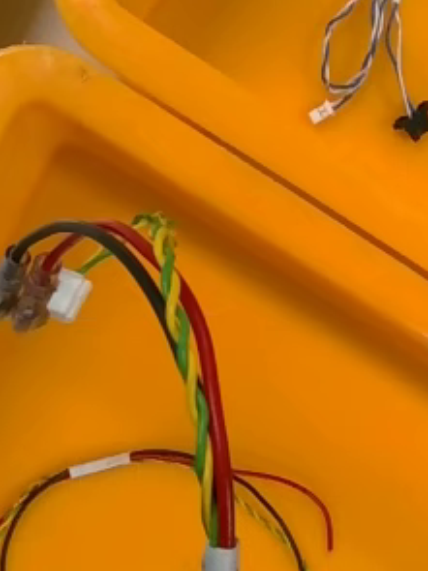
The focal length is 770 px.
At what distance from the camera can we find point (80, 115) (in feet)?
0.71

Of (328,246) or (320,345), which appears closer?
(328,246)

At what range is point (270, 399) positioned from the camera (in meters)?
0.29

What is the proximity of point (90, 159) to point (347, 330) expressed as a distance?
113 mm

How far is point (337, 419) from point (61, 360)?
0.354ft

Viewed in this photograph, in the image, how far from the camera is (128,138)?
0.711ft

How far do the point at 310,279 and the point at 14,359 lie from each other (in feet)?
0.39

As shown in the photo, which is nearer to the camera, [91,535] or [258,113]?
[258,113]

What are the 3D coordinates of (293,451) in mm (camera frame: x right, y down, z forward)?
(31, 65, 292)

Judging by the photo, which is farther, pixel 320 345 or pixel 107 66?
pixel 320 345

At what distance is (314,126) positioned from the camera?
28.2 cm

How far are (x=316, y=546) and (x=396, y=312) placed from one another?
0.12 metres

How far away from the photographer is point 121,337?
11.29 inches

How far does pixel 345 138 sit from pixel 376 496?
137 millimetres

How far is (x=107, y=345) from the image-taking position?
0.29 m

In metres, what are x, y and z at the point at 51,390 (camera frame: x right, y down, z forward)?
(-0.061, 0.040, 0.287)

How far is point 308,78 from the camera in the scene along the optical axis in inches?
11.05

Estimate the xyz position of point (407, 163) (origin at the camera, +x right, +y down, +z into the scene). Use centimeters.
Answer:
(7.0, -4.4, 28.5)

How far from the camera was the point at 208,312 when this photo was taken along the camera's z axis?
11.23 inches

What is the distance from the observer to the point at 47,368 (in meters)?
0.29

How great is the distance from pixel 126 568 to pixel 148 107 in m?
0.18
